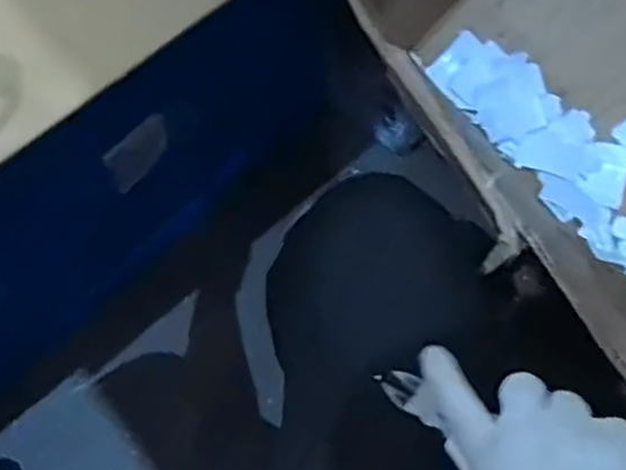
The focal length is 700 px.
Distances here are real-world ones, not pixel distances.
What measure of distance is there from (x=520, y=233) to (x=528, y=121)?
23.8 cm

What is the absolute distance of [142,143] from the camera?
70.4cm

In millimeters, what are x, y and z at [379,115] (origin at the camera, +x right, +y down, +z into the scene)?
(89, -168, 996)

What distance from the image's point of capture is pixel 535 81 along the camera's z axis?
2.437 feet

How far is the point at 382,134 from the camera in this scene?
3.298 ft

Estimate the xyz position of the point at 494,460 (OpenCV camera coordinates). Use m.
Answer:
(0.098, 0.124, 0.402)

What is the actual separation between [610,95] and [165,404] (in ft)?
2.08

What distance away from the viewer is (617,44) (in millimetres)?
733

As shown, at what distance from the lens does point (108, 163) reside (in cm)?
67.4

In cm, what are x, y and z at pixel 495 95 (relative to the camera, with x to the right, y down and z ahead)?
(18.4, -14.4, 74.3)

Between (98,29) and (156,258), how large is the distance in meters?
0.48

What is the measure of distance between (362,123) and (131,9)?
548 millimetres

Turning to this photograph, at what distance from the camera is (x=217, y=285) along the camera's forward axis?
0.95 metres

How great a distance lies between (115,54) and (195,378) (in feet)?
1.81

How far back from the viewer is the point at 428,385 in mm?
446

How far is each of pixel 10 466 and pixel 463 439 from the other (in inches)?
23.34

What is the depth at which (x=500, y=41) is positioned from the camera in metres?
0.75

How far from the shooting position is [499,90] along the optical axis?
0.74m
